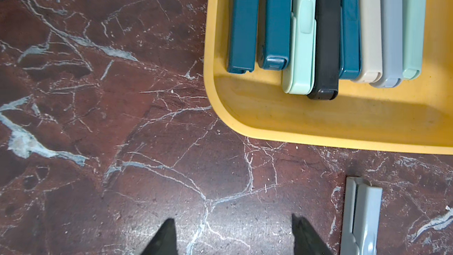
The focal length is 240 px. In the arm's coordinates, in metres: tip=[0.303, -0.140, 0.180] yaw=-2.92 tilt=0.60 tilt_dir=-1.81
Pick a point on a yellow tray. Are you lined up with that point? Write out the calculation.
Yellow tray: at (442, 114)
Spot straight below the gripper: (190, 153)
Error right in the image ≈ 0.339 m
Error up in the image ≈ 0.037 m
Image right, in the arm's axes = (cos(yaw), sin(yaw)) = (cos(-2.92), sin(-2.92)) = (-0.976, -0.220)
Image up, in the arm's axes = (-sin(yaw), cos(yaw)) = (0.220, -0.976)
Move = error right · image right + error up · image up = 0.339 · (-0.976, -0.220) + 0.037 · (0.220, -0.976) = (-0.323, -0.111) m
New position = tip + move = (0.303, -0.140) + (-0.323, -0.111) = (-0.020, -0.251) m
Distance to move = √((-0.323)² + (-0.111)²) = 0.342 m
Lined up (within 0.02 m)? 0.342 ≥ 0.02, so no
